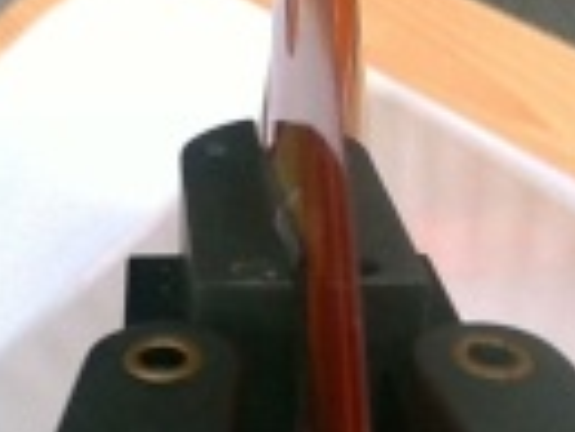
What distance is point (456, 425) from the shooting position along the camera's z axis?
67mm

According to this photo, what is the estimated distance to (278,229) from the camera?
92 millimetres

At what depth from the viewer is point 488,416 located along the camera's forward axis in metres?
0.068

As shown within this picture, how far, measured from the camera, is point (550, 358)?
0.074 m

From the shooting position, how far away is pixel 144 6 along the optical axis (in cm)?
42.0

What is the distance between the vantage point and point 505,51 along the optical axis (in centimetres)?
39.7

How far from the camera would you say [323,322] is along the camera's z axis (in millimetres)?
81

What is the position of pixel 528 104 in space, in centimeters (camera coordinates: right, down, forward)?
(9.1, -4.4, 38.3)

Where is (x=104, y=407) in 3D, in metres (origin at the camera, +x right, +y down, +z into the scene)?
(-0.013, 0.013, 0.067)

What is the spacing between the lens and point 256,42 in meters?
0.401

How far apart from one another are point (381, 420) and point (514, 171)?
270 mm

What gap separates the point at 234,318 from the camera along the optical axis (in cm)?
8.3

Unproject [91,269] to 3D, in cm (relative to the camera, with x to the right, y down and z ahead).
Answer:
(-7.3, 2.0, 35.5)
